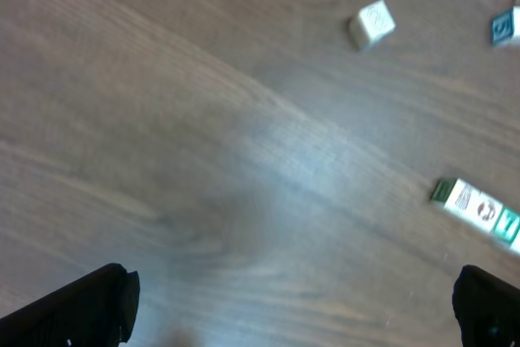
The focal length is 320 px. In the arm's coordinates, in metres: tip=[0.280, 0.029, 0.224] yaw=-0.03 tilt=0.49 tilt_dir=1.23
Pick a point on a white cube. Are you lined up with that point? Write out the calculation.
White cube: pixel (372, 24)
Going straight down, the gripper lands at: (246, 206)
Error right in the picture ≈ 0.120 m
Error up in the picture ≈ 0.181 m
Picture right, in the arm's axes = (cos(yaw), sin(yaw)) = (cos(-0.03), sin(-0.03)) = (1.000, -0.030)
Picture up, in the arm's axes = (-sin(yaw), cos(yaw)) = (0.030, 1.000)
Move = error right * picture right + error up * picture up = 0.120 * (1.000, -0.030) + 0.181 * (0.030, 1.000) = (0.125, 0.177) m
Target = tip + move = (0.280, 0.029) + (0.125, 0.177) = (0.405, 0.206) m
Distance to move = sqrt(0.125^2 + 0.177^2) = 0.217 m
Lined up (within 0.02 m)? 0.217 >= 0.02, so no
